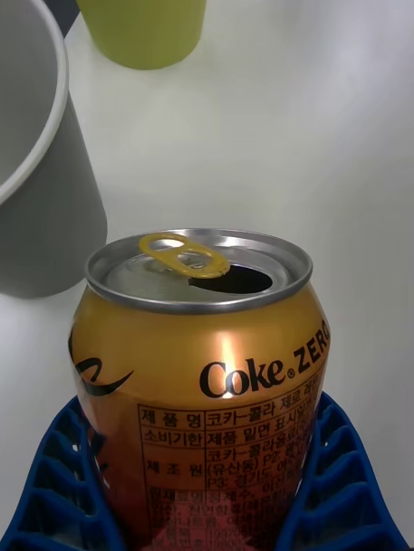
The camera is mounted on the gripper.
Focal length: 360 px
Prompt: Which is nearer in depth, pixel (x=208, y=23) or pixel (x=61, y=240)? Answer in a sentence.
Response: Pixel (x=61, y=240) is closer to the camera.

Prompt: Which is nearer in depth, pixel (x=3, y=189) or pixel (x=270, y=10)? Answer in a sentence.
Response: Pixel (x=3, y=189) is closer to the camera.

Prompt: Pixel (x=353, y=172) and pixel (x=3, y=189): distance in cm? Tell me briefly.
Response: Around 42.4 centimetres, point to point.

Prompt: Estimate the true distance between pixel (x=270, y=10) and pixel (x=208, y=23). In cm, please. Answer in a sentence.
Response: The distance is about 9.9 centimetres.

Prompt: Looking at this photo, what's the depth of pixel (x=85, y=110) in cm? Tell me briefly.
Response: Looks like 46.4 centimetres.

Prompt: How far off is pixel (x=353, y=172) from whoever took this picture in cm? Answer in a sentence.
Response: The depth is 46.7 centimetres.

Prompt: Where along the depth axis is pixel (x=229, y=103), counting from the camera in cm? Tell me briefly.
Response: 48.2 centimetres or so.

